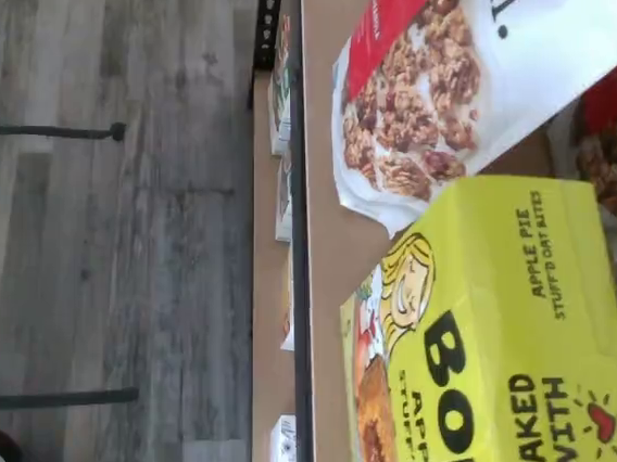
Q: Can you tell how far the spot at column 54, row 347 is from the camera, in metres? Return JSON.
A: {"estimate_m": 1.015}
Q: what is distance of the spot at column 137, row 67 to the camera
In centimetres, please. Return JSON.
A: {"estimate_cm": 123.7}
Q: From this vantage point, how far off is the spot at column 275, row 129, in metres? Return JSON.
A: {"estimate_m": 1.051}
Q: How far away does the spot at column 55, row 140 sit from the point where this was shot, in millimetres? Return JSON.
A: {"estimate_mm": 1156}
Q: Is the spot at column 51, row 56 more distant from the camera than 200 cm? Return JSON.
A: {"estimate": false}
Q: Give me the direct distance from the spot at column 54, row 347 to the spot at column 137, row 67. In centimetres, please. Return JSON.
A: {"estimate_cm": 53.9}
